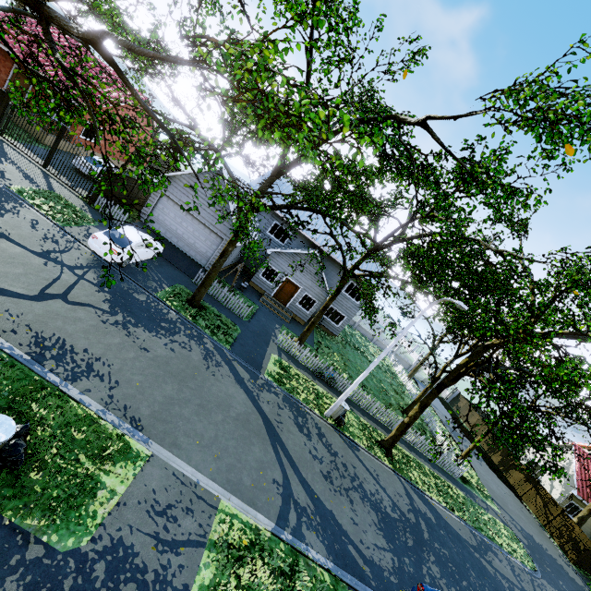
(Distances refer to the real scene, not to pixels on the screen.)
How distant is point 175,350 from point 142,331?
1.48 metres

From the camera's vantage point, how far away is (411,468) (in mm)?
17266

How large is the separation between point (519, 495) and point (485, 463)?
342cm

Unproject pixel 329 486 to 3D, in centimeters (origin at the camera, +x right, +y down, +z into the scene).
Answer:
(132, 747, 1157)

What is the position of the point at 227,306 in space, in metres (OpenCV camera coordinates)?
(-4.34, 0.68, 18.89)

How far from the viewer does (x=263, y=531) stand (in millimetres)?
8297

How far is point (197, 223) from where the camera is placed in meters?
19.8

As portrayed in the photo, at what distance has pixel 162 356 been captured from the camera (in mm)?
11383

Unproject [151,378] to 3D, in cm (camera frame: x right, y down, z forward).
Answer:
(-495, 285, 1019)

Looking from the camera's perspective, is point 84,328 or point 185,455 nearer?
point 185,455

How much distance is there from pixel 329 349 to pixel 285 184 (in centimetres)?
1695

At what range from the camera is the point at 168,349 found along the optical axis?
39.3 feet

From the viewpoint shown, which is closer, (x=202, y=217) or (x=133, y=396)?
(x=133, y=396)

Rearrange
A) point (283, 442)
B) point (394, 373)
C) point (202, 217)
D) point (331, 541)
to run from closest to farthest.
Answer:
point (331, 541)
point (283, 442)
point (202, 217)
point (394, 373)

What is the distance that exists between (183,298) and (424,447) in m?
19.3

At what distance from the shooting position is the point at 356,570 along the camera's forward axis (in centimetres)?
926

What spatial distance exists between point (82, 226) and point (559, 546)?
132ft

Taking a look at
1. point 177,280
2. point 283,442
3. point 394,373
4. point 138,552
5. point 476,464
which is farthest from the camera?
point 394,373

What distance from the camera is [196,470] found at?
849 cm

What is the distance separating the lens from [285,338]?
1911 cm

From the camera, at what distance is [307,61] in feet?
30.1

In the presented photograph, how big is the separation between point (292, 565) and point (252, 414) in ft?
16.6
